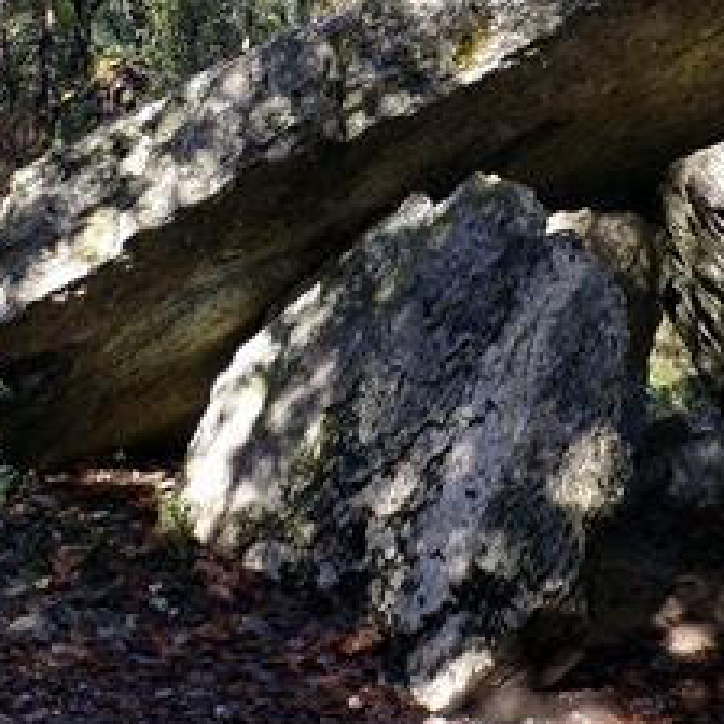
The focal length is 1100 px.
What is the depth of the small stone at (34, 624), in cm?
587.5
